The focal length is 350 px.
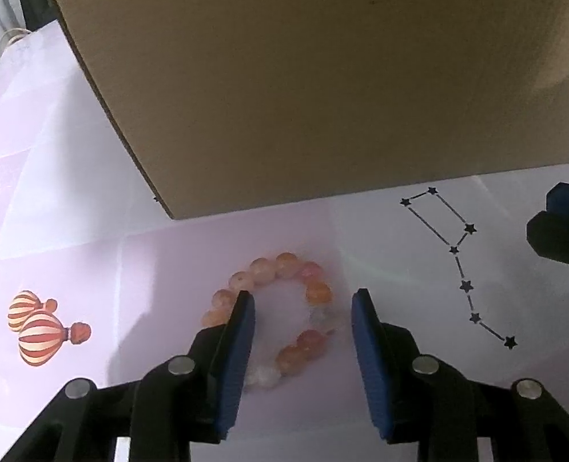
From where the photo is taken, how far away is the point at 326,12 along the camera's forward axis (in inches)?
3.06

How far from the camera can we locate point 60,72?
0.26 meters

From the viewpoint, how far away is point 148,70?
0.09 m

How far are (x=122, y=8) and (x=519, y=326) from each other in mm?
172

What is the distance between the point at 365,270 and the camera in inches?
5.37

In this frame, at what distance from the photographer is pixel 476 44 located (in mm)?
86

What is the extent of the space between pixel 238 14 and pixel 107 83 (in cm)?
4.5

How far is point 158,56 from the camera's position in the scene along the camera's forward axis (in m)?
0.09

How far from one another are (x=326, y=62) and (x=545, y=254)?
10.4cm

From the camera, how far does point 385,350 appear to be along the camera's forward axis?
84 mm

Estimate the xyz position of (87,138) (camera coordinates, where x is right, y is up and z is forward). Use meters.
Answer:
(-0.131, 0.059, 0.201)

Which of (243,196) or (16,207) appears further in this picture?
(16,207)

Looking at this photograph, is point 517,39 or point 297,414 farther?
point 297,414

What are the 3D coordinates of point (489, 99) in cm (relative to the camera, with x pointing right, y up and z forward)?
(7.5, 4.8, 10.7)

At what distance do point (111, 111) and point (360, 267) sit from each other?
10.8 centimetres

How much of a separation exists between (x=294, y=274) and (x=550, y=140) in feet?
0.46

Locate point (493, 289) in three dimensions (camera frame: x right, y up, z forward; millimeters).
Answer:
(85, -25, 124)

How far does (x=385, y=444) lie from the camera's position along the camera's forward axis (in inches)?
4.01

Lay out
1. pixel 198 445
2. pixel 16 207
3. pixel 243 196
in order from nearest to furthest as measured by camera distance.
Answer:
pixel 198 445 → pixel 243 196 → pixel 16 207

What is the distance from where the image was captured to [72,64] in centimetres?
26.6

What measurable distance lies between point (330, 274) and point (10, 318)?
16.5cm

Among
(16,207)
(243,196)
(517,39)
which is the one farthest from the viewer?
(16,207)
